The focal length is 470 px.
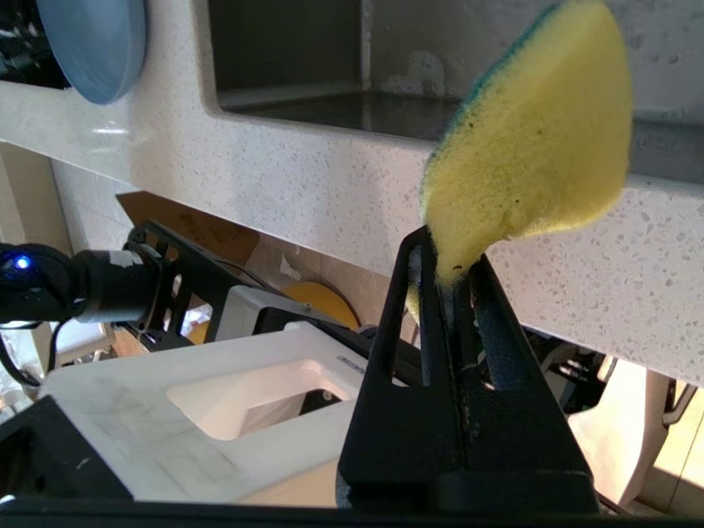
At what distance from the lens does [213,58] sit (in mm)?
459

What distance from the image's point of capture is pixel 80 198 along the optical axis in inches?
116.49

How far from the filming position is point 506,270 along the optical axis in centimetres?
29.0

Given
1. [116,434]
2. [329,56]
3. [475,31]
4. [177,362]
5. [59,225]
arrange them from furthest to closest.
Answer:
1. [59,225]
2. [329,56]
3. [475,31]
4. [177,362]
5. [116,434]

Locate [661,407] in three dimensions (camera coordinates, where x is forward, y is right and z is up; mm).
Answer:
(863, 603, -280)

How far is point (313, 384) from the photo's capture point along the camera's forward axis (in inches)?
16.50

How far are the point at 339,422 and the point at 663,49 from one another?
1.265 ft

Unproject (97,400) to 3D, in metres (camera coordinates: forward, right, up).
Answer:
(0.272, -0.139, -0.075)

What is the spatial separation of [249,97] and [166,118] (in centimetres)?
8.8

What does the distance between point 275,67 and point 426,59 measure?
164 mm

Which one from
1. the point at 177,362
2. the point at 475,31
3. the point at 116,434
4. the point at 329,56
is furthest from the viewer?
the point at 329,56

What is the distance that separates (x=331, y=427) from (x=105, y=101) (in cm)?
42.8

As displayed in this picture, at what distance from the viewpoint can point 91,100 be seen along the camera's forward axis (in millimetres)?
543

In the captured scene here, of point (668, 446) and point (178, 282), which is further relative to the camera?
point (668, 446)

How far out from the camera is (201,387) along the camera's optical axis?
0.327 meters

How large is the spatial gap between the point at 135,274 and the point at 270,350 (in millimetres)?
262

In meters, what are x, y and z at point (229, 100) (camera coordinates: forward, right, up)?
(0.476, -0.118, 0.161)

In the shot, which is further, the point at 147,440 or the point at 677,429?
the point at 677,429

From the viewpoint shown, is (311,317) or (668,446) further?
(668,446)

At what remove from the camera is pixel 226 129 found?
43.9 centimetres

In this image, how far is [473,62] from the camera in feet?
1.573

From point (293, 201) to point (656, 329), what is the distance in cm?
28.4

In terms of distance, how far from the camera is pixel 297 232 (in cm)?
41.7
